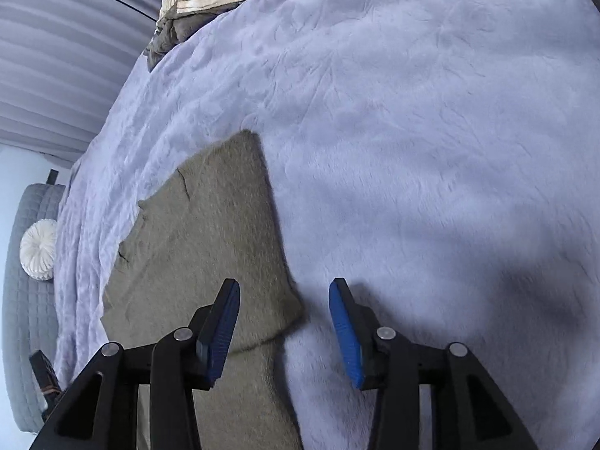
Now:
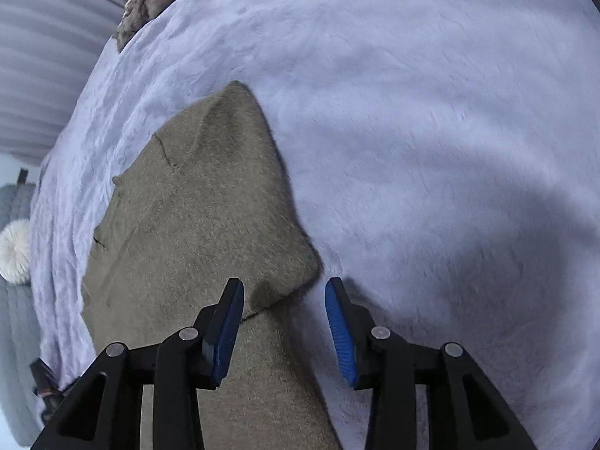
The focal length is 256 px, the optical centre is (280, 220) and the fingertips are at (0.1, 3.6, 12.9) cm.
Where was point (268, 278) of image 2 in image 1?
[260, 315]
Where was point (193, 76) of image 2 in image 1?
[212, 117]
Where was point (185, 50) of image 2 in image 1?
[206, 85]
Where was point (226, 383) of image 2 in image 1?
[220, 400]
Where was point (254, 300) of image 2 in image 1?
[246, 335]
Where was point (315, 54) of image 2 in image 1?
[321, 108]
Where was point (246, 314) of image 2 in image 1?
[239, 346]
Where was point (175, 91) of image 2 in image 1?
[196, 128]
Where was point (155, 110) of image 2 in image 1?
[178, 144]
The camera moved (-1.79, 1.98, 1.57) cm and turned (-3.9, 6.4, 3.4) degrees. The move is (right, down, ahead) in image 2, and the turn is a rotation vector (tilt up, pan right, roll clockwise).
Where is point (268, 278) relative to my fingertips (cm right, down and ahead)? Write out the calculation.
In image 1: (260, 315)
Lens distortion: small
Corrected for the turn = (260, 315) rotated by (3.9, -6.4, -3.4) degrees = (237, 299)
Disparity in x = 237 - 268 = -31 px
Pixels from centre = 237 - 280 = -43 px
Depth = (focal length · move right - pixels from centre · move ahead) / disparity = (256 · (-1.79) - (-43) · 1.57) / (-31) = (-458.24 - (-67.51)) / (-31) = -390.73 / (-31) = 12.6 cm
Right of the camera = (x - centre x) · depth / focal length = (268 - 280) · 12.6 / 256 = -0.6 cm
Down from the camera = (y - centre y) · depth / focal length = (278 - 220) · 12.6 / 256 = 2.9 cm
From the fingertips = (right, down, depth) - fingertips = (-0.6, 2.9, 12.6) - (0.1, 3.6, 12.9) = (-0.7, -0.7, -0.3) cm
Would the fingertips close on that exact spot? yes
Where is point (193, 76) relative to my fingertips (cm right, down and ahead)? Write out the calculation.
In image 1: (212, 117)
Lens distortion: too large to triangulate
Depth by eye ≈ 19.4 cm
Right of the camera ≈ -7.8 cm
Down from the camera ≈ -12.9 cm
From the fingertips = (right, down, depth) - fingertips = (-7.8, -12.9, 19.4) - (0.1, 3.6, 12.9) = (-7.9, -16.5, 6.5) cm
Would the fingertips close on that exact spot? no
